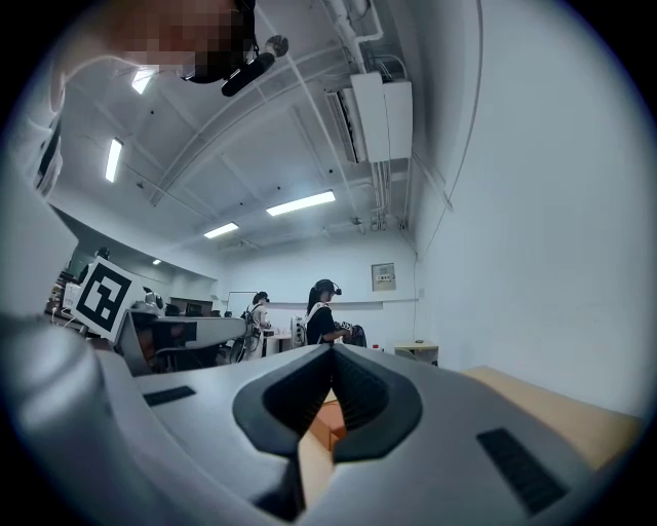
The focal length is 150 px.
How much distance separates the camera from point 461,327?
1.154m

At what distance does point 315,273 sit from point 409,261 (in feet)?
6.726

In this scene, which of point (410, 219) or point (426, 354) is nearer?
point (426, 354)

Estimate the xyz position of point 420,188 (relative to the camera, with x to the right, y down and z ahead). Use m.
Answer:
(1.359, -1.178, 2.013)

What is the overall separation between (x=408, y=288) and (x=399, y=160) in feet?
7.379

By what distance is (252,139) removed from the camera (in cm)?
184.6

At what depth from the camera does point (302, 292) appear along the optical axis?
355.7cm

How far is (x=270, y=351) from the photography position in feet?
11.120

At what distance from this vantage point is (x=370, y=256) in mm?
3266

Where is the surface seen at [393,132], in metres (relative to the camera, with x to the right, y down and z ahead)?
(0.665, -1.414, 1.265)

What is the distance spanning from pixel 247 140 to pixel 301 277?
2937 mm

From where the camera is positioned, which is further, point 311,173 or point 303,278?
point 303,278

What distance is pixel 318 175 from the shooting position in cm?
250.3

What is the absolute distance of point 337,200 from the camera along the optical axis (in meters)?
2.897

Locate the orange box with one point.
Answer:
(330, 419)

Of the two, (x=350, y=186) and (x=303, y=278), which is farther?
(x=303, y=278)

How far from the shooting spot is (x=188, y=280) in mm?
4861

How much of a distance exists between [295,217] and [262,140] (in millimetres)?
1764
